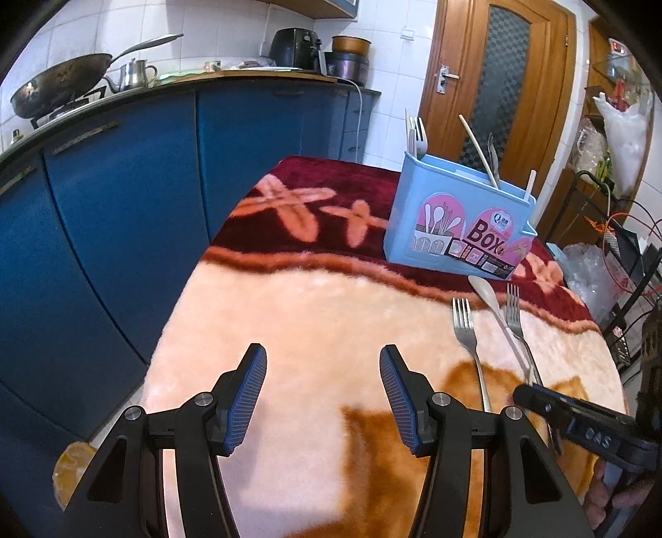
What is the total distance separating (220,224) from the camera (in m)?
0.736

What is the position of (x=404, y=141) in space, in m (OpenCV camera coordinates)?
(0.492, -0.881, 1.358)

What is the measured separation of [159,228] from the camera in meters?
0.535

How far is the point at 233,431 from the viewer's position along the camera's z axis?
0.067 m

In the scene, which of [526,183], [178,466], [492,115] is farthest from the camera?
[526,183]

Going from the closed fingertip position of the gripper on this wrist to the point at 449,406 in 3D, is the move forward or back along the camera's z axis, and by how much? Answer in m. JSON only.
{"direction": "back", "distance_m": 0.060}

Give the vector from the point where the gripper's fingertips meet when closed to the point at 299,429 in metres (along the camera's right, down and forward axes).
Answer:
(-0.016, 0.057, 0.011)

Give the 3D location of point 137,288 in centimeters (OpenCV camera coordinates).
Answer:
(-49.2, 1.3, 53.5)

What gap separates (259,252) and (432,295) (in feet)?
0.594

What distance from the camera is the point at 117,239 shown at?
16.91 inches

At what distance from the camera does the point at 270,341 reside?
0.609 feet

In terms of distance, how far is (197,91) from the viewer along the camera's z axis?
0.418 meters

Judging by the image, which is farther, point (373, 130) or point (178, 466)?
point (373, 130)

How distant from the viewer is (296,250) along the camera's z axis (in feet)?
0.876

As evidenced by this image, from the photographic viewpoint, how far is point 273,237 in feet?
0.914

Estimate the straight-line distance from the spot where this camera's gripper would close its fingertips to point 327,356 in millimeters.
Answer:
55

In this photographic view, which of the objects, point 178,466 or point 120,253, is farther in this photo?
point 120,253

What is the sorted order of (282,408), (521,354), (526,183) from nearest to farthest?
(282,408) → (521,354) → (526,183)

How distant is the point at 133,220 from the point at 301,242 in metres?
0.461

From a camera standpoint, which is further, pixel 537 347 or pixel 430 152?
pixel 430 152

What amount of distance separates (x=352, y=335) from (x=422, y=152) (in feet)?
0.679

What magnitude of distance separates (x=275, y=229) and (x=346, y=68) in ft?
4.355

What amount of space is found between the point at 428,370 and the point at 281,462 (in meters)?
0.127

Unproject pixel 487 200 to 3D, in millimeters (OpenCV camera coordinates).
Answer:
(162, -83, 209)

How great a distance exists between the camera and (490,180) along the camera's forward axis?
0.242 meters

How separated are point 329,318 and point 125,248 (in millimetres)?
549

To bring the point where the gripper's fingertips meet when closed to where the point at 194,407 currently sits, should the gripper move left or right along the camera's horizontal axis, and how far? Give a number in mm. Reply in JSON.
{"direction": "left", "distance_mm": 43}
